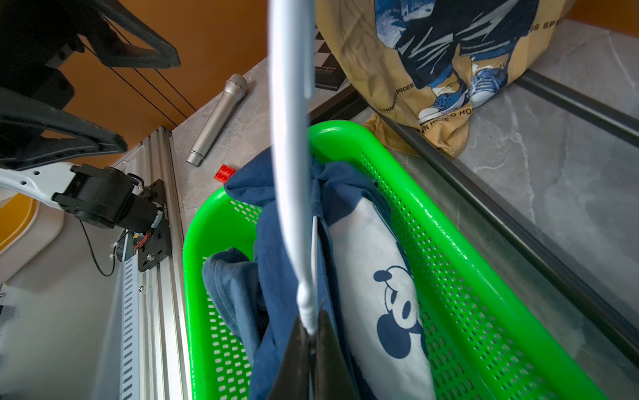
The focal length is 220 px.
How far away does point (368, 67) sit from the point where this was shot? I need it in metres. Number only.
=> 0.247
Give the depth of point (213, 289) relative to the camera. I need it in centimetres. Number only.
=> 22.1
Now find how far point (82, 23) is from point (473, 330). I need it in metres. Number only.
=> 0.381
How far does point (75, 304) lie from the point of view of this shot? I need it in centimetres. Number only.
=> 46.3
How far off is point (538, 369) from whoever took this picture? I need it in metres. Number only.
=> 0.141
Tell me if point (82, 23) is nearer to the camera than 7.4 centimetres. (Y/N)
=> N
